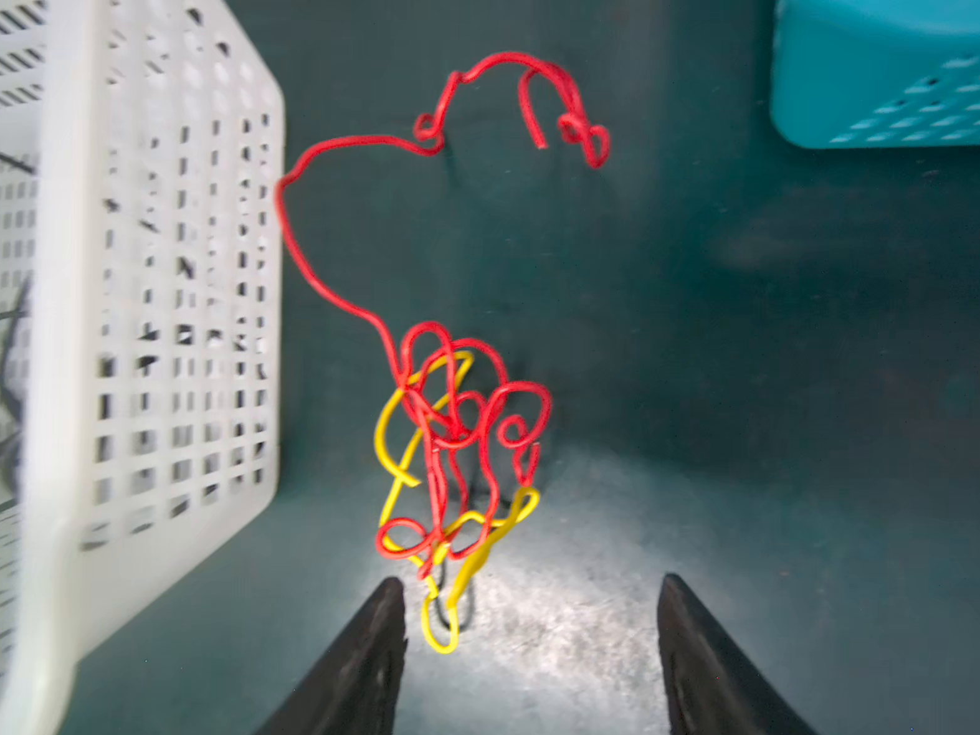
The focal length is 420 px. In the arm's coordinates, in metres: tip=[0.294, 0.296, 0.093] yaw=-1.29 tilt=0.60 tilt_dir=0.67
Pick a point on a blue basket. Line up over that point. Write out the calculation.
Blue basket: pixel (890, 73)
Going straight down, the gripper lands at: (574, 511)
Error right in the picture ≈ 0.085 m
Error up in the picture ≈ 0.116 m
Picture right, in the arm's axes = (cos(yaw), sin(yaw)) = (cos(-1.29), sin(-1.29)) = (0.277, -0.961)
Picture up, in the arm's axes = (-sin(yaw), cos(yaw)) = (0.961, 0.277)
Move = error right * picture right + error up * picture up = 0.085 * (0.277, -0.961) + 0.116 * (0.961, 0.277) = (0.135, -0.050) m
New position = tip + move = (0.294, 0.296) + (0.135, -0.050) = (0.429, 0.246) m
Length of the move = sqrt(0.135^2 + (-0.050)^2) = 0.144 m
Lined up already (within 0.02 m)? 0.144 >= 0.02, so no
